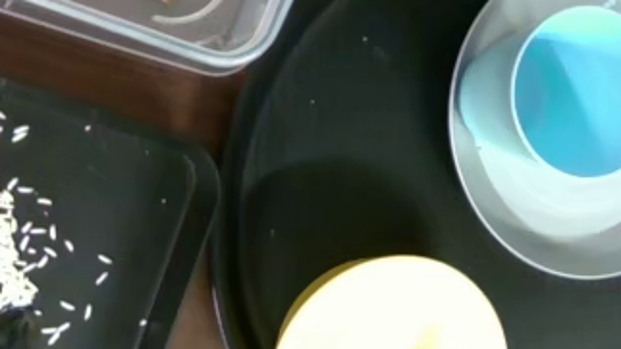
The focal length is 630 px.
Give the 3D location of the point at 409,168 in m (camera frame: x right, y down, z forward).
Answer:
(0.056, -0.004, 0.348)

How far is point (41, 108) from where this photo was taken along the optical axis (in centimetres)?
30.7

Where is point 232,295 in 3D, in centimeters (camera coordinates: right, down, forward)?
(-3.8, 6.0, 32.6)

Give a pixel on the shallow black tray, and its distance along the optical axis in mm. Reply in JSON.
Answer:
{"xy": [151, 253], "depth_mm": 324}

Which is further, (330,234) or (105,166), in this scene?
(330,234)

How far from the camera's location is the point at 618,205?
0.371m

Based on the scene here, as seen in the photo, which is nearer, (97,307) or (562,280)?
(97,307)

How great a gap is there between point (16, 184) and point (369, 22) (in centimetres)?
19.4

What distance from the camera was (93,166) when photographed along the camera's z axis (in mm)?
314

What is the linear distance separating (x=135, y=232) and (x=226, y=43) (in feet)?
0.342

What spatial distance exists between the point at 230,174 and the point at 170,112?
1.71 inches

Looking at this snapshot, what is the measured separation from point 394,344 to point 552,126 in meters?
0.145

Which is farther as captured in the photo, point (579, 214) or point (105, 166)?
point (579, 214)

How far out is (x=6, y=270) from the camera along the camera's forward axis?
0.311 m

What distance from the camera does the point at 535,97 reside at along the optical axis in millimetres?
314

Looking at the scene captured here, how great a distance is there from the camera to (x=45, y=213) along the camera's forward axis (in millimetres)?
312

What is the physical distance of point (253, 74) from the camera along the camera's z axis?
312 mm

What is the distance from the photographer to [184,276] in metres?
0.325
